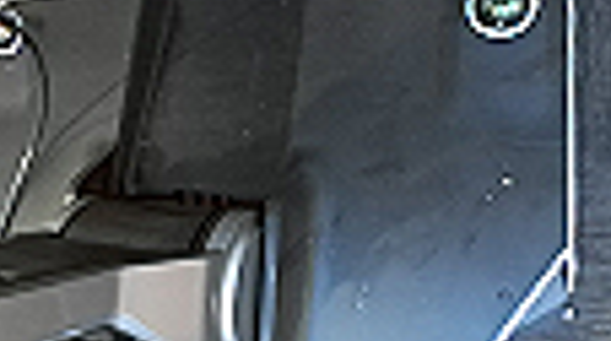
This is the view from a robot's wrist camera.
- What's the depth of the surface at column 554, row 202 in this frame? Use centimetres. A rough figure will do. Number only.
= 38
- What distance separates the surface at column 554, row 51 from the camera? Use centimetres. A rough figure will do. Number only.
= 39
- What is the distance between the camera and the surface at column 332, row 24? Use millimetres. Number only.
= 459
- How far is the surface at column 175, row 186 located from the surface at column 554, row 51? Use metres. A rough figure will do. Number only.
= 0.38
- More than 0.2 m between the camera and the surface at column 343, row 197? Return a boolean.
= true
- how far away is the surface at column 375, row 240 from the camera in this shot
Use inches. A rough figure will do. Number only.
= 16
